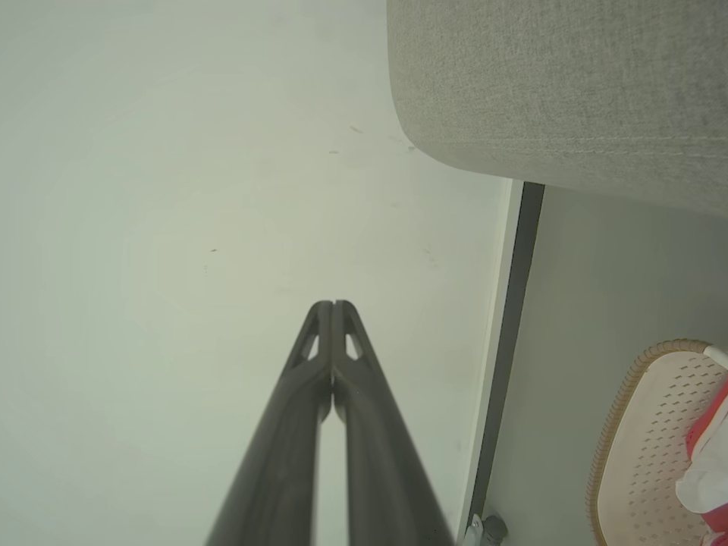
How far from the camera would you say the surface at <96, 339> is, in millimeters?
About 629 mm
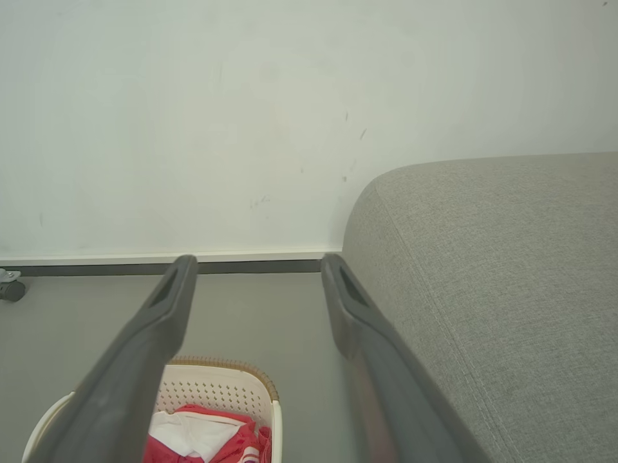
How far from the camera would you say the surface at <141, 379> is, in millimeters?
About 63 mm
